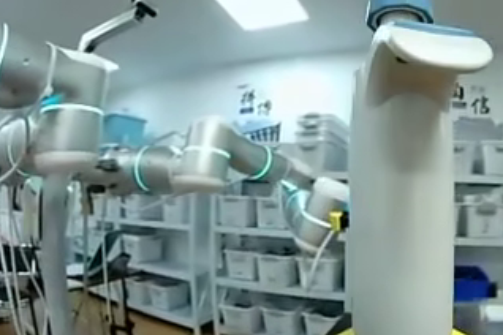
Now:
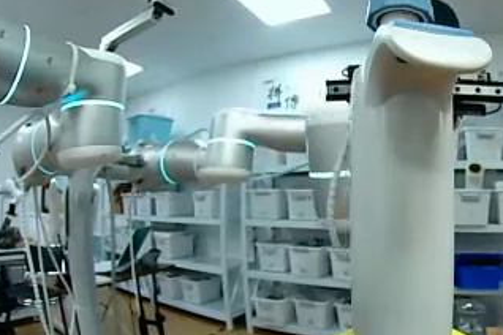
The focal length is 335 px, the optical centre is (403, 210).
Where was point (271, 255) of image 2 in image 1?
[239, 262]
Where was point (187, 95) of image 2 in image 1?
[161, 97]
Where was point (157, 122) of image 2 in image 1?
[130, 122]
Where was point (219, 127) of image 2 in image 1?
[195, 135]
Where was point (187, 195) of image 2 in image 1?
[157, 198]
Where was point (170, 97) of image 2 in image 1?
[143, 97]
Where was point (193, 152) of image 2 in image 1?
[169, 159]
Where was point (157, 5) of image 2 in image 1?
[140, 6]
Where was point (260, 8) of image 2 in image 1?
[238, 12]
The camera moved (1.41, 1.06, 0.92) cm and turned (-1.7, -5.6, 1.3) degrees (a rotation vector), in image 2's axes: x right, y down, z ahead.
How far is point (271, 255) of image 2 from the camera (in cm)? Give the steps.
Same point in image 1: (239, 262)
Lens distortion: too large to triangulate
Depth by eye ≈ 251.2 cm
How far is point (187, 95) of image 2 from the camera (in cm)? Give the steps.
Same point in image 1: (161, 97)
Lens distortion: too large to triangulate
Depth by eye ≈ 328.5 cm
